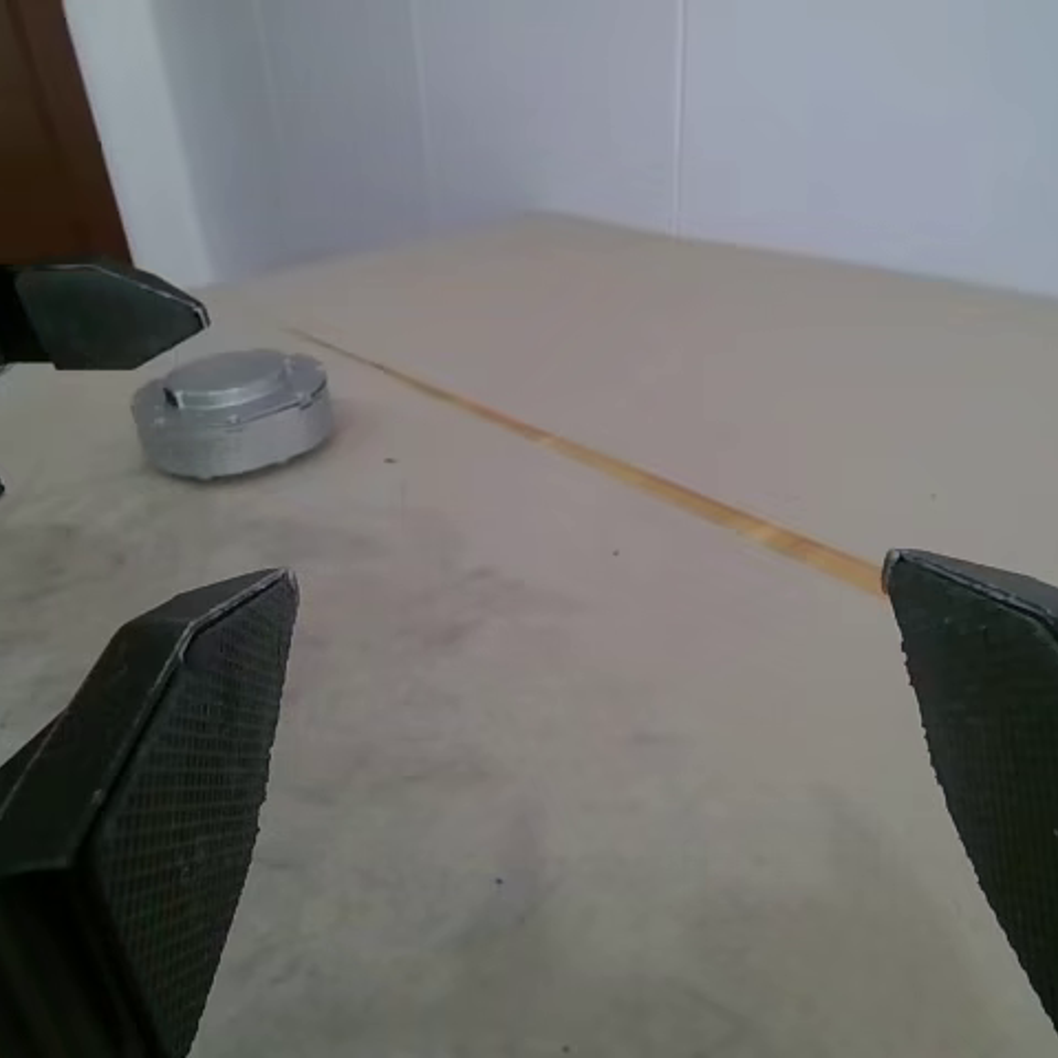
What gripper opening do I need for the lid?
roughly 8.2 centimeters
